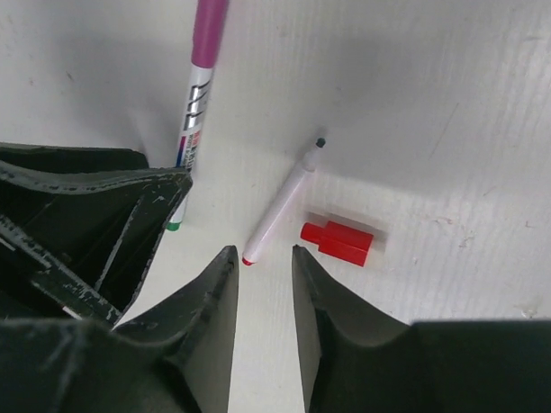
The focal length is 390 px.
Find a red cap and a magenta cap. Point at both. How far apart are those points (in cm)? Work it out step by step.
Red cap: pixel (344, 243), depth ≈ 18.2 cm
Magenta cap: pixel (209, 41), depth ≈ 17.0 cm
Gap across the image ≈ 10.9 cm
Depth gap = 18.2 − 17.0 = 1.2 cm
Distance = √(gap across the image² + depth gap²) = √(10.9² + 1.2²) = 11.0 cm
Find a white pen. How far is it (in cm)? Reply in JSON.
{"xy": [304, 167], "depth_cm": 18.1}
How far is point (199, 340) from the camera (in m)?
0.065
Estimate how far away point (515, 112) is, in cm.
14.1
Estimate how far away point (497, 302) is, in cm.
17.6
